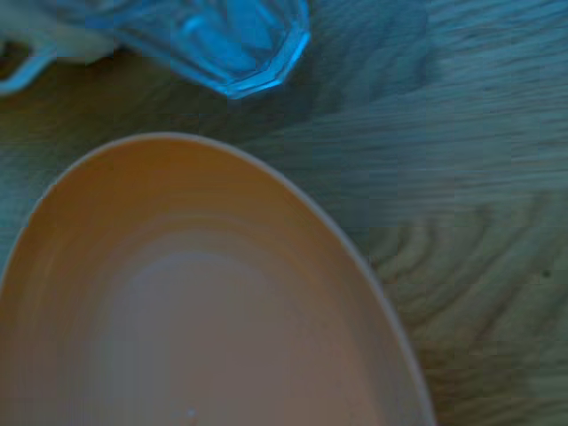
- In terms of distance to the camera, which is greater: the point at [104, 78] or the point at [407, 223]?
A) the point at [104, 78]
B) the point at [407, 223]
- A) the point at [104, 78]
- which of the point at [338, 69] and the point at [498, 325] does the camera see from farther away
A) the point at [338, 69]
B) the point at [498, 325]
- A) the point at [338, 69]
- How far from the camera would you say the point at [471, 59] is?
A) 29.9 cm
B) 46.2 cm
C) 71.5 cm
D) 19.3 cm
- D) 19.3 cm
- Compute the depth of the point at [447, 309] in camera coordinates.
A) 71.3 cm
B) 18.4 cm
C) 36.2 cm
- B) 18.4 cm
